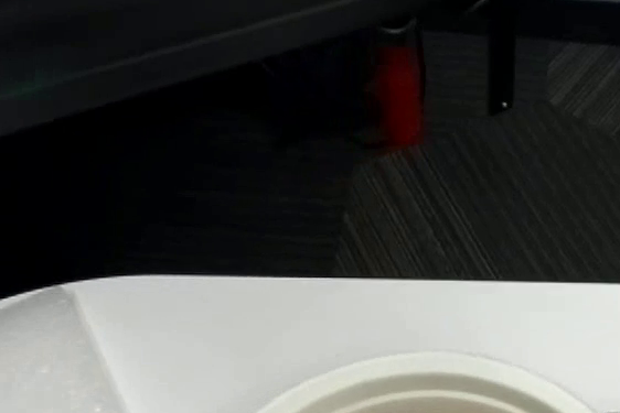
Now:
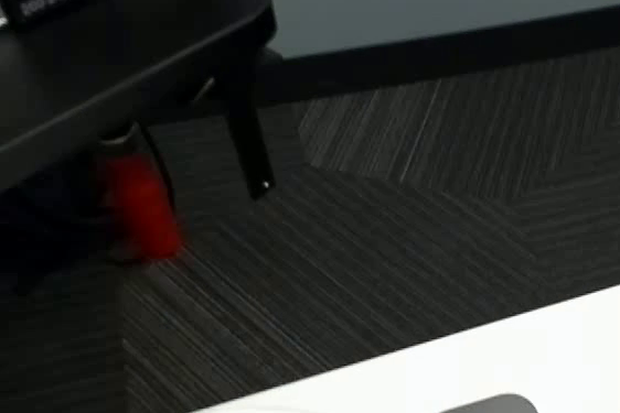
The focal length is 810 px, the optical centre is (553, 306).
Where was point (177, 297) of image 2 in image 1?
[397, 189]
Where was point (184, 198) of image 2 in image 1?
[430, 103]
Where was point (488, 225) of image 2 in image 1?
out of view
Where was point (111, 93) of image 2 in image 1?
out of view
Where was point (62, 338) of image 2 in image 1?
[296, 196]
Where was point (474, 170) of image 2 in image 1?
out of view
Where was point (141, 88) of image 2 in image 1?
out of view
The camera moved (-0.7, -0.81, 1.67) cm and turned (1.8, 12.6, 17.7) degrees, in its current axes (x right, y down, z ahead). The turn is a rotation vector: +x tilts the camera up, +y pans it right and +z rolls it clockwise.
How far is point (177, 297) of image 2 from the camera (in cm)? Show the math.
Match in image 1: (397, 189)
Lens distortion: small
Corrected for the turn = (397, 189) rotated by (-1.8, -12.6, -17.7) degrees = (177, 292)
Disparity in y = 292 - 297 = -5 px, too small to triangulate
Estimated depth ~ 123.9 cm
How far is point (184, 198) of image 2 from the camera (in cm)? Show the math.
Match in image 1: (430, 103)
Lens distortion: small
Corrected for the turn = (430, 103) rotated by (-1.8, -12.6, -17.7) degrees = (185, 195)
Disparity in y = 195 - 198 = -3 px, too small to triangulate
Estimated depth ~ 135.2 cm
